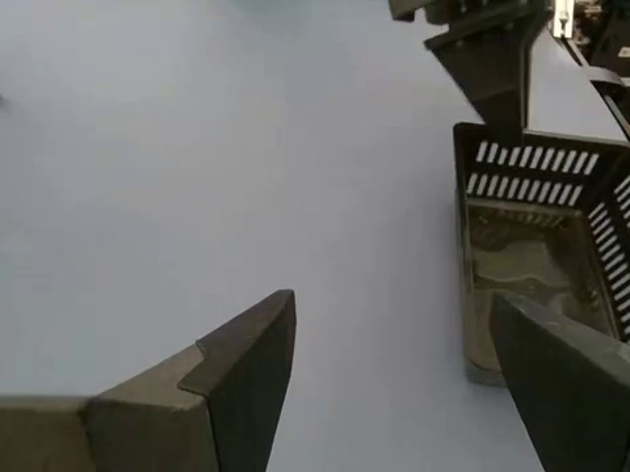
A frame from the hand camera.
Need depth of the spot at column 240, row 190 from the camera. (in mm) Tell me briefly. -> It's roughly 314 millimeters from the lens.
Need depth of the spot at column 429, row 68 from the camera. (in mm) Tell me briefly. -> It's roughly 425 millimeters from the lens.
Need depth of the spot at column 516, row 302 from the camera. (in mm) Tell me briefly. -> It's roughly 93 millimeters from the lens.
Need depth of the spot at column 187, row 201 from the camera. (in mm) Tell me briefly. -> It's roughly 308 millimeters from the lens.
